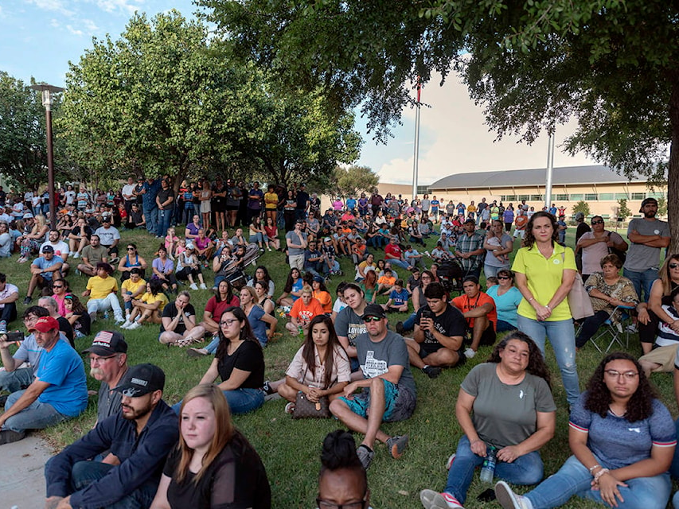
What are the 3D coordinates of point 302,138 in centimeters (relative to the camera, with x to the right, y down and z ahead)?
(-175, -541, 2267)

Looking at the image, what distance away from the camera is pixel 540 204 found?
53.0 meters

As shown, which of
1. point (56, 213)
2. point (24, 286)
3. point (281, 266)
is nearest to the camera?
point (24, 286)

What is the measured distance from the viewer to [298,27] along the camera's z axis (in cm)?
662

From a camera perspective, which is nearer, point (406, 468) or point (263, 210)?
point (406, 468)

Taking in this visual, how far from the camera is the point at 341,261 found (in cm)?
1552

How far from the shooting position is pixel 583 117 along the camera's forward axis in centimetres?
1312

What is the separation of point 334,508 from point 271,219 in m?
13.5

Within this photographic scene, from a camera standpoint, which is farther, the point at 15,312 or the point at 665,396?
the point at 15,312

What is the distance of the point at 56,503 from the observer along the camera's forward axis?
319 centimetres

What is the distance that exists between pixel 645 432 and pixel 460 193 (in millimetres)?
61054

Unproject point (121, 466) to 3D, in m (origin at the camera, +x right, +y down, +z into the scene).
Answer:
(-1.41, 1.37, 3.10)

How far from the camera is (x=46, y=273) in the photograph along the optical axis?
11.3m

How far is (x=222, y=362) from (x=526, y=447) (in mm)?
3075

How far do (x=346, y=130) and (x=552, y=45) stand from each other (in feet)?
61.3

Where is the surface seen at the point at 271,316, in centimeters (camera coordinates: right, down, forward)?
(-121, 109, 853)

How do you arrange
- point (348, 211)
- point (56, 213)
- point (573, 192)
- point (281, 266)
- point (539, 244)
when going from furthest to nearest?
point (573, 192), point (348, 211), point (56, 213), point (281, 266), point (539, 244)

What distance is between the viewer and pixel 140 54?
62.6 feet

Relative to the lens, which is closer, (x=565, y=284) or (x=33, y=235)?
(x=565, y=284)

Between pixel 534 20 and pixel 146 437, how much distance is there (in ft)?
16.9

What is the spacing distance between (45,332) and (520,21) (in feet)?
20.5

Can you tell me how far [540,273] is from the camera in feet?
15.3

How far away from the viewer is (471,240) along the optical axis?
445 inches
